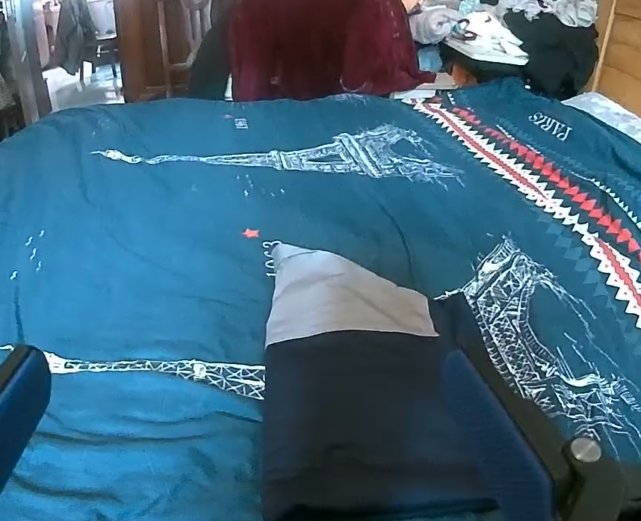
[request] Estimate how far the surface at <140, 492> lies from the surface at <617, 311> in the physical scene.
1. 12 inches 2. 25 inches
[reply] 2
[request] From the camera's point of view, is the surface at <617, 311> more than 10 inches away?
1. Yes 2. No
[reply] 1
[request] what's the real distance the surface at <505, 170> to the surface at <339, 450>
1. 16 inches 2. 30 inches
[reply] 2
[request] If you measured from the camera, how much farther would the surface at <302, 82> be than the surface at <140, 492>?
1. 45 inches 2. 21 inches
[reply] 1
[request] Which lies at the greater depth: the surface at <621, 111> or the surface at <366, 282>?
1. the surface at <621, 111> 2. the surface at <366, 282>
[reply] 1
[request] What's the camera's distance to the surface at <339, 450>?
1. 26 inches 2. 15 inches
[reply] 2
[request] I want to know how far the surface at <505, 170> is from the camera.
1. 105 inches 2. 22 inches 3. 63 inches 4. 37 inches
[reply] 4
